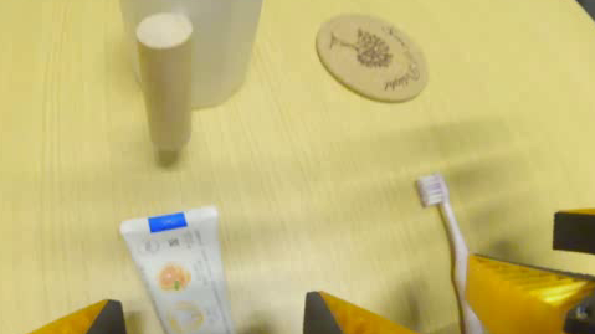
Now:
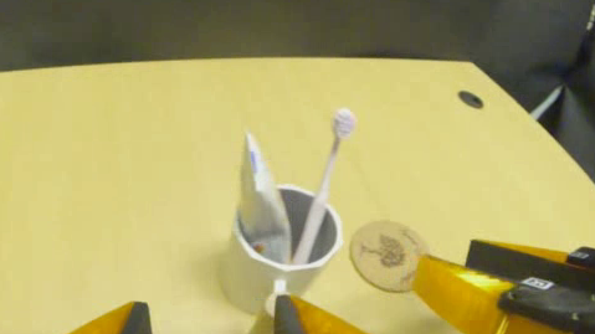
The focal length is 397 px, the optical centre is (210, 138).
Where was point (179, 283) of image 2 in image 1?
[85, 78]
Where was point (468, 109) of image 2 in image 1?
out of view
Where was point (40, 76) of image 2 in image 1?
out of view
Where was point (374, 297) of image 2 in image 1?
[353, 105]
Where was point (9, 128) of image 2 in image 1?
out of view
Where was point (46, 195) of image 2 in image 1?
out of view
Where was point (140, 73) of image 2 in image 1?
out of view
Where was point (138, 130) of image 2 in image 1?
out of view
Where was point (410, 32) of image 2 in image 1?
out of view
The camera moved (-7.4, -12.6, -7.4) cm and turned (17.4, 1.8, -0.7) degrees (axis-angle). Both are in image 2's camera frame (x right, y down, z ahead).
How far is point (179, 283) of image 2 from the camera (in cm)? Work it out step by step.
In image 1: (85, 78)
Lens distortion: too large to triangulate
Depth ≈ 36.5 cm
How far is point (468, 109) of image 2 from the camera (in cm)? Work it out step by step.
In image 1: out of view, so can't triangulate
Depth ≈ 66.9 cm
